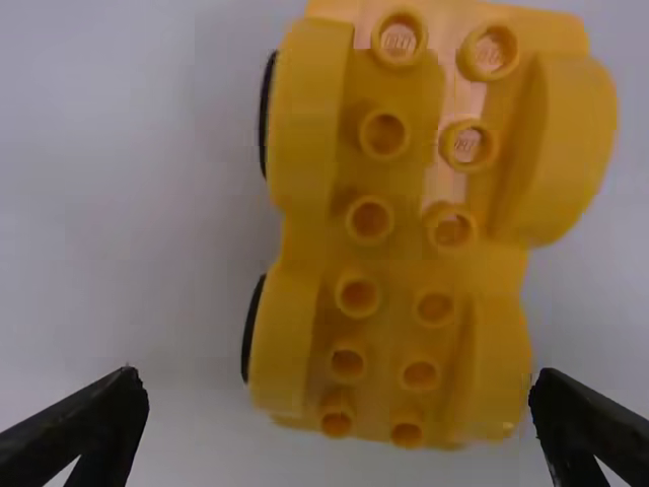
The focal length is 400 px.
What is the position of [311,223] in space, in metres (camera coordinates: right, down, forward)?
(-0.004, -0.004, 0.073)

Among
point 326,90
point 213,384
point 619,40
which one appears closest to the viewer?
point 326,90

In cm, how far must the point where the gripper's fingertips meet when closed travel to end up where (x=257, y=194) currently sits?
5.2

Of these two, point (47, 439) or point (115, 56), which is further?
point (115, 56)

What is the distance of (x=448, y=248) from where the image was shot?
0.236 feet

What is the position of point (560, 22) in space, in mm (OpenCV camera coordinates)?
(38, -38, 66)

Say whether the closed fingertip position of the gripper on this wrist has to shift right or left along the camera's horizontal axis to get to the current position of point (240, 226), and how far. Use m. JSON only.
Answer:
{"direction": "left", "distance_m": 0.024}

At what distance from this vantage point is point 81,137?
0.098 m

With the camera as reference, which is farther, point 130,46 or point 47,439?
point 130,46

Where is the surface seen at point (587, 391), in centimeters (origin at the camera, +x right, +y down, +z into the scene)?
(5.1, 2.9, 7.9)

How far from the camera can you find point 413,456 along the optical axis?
0.402ft

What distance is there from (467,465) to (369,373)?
0.068 m

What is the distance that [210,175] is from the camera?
9.9 cm

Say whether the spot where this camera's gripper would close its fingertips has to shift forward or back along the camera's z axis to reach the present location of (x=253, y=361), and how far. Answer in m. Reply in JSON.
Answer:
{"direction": "back", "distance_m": 0.020}

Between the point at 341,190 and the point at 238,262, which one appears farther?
the point at 238,262

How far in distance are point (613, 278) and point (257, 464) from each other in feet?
0.387

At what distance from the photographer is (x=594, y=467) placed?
3.15 inches

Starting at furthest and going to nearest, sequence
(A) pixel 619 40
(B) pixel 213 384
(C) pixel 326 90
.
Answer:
(B) pixel 213 384
(A) pixel 619 40
(C) pixel 326 90

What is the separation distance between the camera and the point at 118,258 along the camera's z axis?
107 millimetres

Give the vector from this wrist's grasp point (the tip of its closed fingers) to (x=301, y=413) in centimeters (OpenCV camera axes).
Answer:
(-0.7, -0.1, -1.5)

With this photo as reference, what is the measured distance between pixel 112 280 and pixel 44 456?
0.054 metres

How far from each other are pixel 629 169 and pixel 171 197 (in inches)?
4.42

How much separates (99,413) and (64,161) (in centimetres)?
6.3

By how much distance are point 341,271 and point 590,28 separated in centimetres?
7.5

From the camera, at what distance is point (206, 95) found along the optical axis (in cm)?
9.3

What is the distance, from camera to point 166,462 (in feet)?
0.422

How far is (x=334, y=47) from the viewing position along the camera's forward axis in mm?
61
